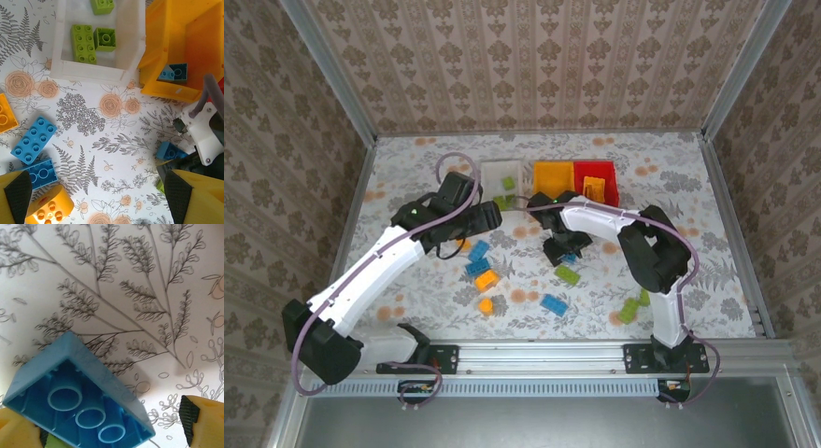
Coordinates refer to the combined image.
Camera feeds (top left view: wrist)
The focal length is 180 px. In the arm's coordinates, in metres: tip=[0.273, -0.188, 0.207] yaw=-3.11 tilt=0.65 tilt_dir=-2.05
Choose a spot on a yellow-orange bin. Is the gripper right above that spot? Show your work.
Yellow-orange bin: at (200, 42)
Going straight down, the gripper lands at: (53, 148)
Error right in the image ≈ 0.260 m
Error up in the image ≈ 0.185 m
Image right, in the arm's axes = (cos(yaw), sin(yaw)) = (cos(-3.11), sin(-3.11)) = (-1.000, -0.032)
Image up, in the arm's axes = (-sin(yaw), cos(yaw)) = (0.032, -1.000)
Move = error right * image right + error up * image up = 0.260 * (-1.000, -0.032) + 0.185 * (0.032, -1.000) = (-0.254, -0.193) m
Goal = tip + move = (0.273, -0.188) + (-0.254, -0.193) = (0.019, -0.381) m
Length of the move = sqrt((-0.254)^2 + (-0.193)^2) = 0.319 m
Lined up (within 0.02 m)? 0.319 >= 0.02, so no
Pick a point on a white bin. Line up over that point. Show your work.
White bin: at (135, 47)
Going straight down, the gripper lands at: (53, 148)
Error right in the image ≈ 0.102 m
Error up in the image ≈ 0.140 m
Image right, in the arm's axes = (cos(yaw), sin(yaw)) = (cos(-3.11), sin(-3.11)) = (-1.000, -0.032)
Image up, in the arm's axes = (-sin(yaw), cos(yaw)) = (0.032, -1.000)
Move = error right * image right + error up * image up = 0.102 * (-1.000, -0.032) + 0.140 * (0.032, -1.000) = (-0.098, -0.143) m
Goal = tip + move = (0.273, -0.188) + (-0.098, -0.143) = (0.175, -0.331) m
Length of the move = sqrt((-0.098)^2 + (-0.143)^2) = 0.173 m
Already lined up (within 0.02 m)? 0.173 >= 0.02, so no
